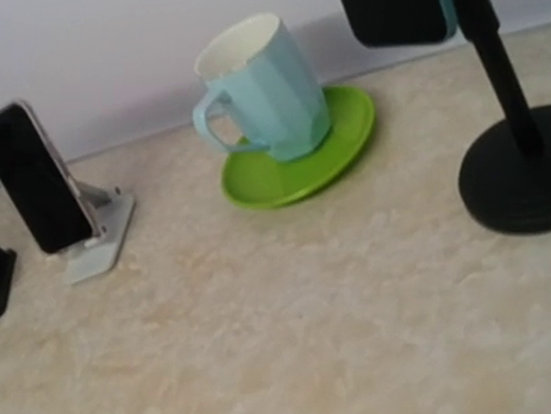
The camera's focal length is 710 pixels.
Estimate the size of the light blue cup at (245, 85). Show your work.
Real size ≈ 12.4 cm
Endpoints: (217, 36), (289, 160)
Size in the image = √((289 - 217)² + (160 - 36)²) = 143 px
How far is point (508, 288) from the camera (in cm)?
41.5
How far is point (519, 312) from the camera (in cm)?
40.0
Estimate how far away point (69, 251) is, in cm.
75.2
